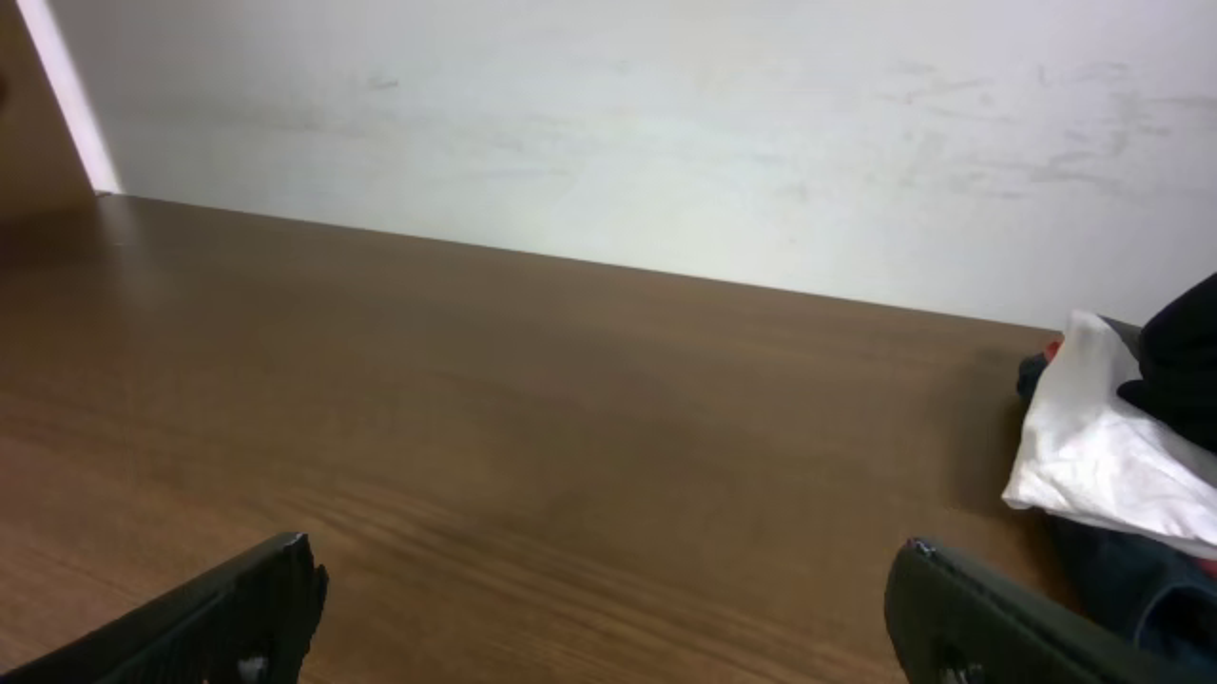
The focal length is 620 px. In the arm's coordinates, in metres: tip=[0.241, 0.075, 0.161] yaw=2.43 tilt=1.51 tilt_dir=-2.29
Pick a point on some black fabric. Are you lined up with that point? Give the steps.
Black fabric: pixel (1172, 392)
Spot straight below the gripper: below the image
Offset right in the image: about 0.263 m
Offset up in the image: about 0.171 m
Image right, in the arm's axes = (cos(yaw), sin(yaw)) = (cos(2.43), sin(2.43)) = (-0.757, 0.653)
Image up, in the arm's axes = (-sin(yaw), cos(yaw)) = (-0.653, -0.757)
Move = offset right * image right + offset up * image up = 0.263 * (-0.757, 0.653) + 0.171 * (-0.653, -0.757) = (-0.311, 0.042) m
Goal = tip + move = (0.241, 0.075) + (-0.311, 0.042) = (-0.070, 0.117) m
Distance to move = sqrt((-0.311)^2 + 0.042^2) = 0.314 m
Lined up (within 0.02 m)? 0.314 >= 0.02, so no
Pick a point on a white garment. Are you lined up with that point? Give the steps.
White garment: pixel (1109, 472)
Spot straight below the gripper: below the image
Offset right in the image: about 0.236 m
Offset up in the image: about 0.156 m
Image right, in the arm's axes = (cos(yaw), sin(yaw)) = (cos(2.43), sin(2.43)) = (-0.757, 0.653)
Image up, in the arm's axes = (-sin(yaw), cos(yaw)) = (-0.653, -0.757)
Move = offset right * image right + offset up * image up = 0.236 * (-0.757, 0.653) + 0.156 * (-0.653, -0.757) = (-0.281, 0.036) m
Goal = tip + move = (0.241, 0.075) + (-0.281, 0.036) = (-0.040, 0.111) m
Distance to move = sqrt((-0.281)^2 + 0.036^2) = 0.283 m
Lined up (within 0.02 m)? 0.283 >= 0.02, so no
